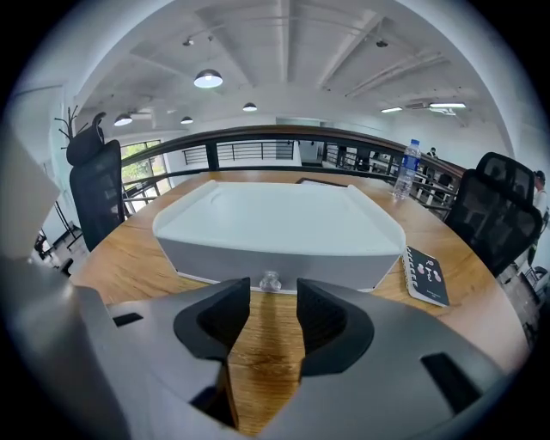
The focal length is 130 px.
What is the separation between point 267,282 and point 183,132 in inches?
294.82

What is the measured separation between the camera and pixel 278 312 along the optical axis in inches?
4.47

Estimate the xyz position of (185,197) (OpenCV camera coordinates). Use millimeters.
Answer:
(-116, -27, 145)

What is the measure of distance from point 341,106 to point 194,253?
608.0 centimetres

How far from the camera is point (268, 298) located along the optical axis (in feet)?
0.412

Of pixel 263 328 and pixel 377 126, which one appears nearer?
pixel 263 328

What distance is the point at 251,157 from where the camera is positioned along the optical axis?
17.816 ft

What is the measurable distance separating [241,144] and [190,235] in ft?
20.123

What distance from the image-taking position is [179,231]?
0.107 m

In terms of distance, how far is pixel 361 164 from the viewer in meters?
3.082

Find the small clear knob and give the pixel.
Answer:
[270, 282]

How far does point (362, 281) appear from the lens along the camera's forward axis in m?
0.109

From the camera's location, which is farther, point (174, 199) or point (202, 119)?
point (202, 119)

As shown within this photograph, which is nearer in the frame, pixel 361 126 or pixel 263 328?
pixel 263 328

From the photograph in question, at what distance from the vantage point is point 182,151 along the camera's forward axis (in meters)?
5.194

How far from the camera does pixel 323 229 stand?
0.114 m

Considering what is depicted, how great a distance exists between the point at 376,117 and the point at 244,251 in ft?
22.313

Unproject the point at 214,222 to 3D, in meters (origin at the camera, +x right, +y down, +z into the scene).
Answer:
(-0.060, 0.004, 0.119)
